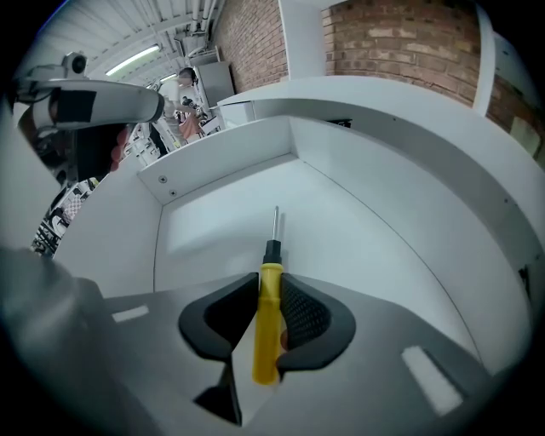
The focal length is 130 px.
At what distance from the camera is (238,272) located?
0.398 feet

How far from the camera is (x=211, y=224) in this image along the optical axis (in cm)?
16.6

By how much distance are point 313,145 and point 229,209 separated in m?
0.165

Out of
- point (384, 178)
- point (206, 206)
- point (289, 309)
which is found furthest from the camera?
point (206, 206)

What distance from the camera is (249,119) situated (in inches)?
8.15

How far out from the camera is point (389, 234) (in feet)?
0.386

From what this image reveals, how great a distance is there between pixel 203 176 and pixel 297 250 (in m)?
0.206

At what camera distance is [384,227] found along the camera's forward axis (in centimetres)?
12.4

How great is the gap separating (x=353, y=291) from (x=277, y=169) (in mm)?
212

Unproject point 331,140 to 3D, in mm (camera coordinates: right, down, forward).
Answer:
(80, -99, 151)

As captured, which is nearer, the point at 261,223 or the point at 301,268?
the point at 301,268

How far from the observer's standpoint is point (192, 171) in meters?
0.200

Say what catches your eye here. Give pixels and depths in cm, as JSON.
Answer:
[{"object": "open drawer", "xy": [220, 166], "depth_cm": 21.9}, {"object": "screwdriver", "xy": [268, 315], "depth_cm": 9.0}]

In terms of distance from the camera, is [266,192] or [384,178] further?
[266,192]

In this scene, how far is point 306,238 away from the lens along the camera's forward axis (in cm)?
13.5

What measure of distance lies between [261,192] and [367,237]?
153mm

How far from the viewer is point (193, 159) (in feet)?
0.616

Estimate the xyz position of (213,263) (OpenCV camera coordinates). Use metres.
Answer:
(-0.065, 0.055, 0.130)
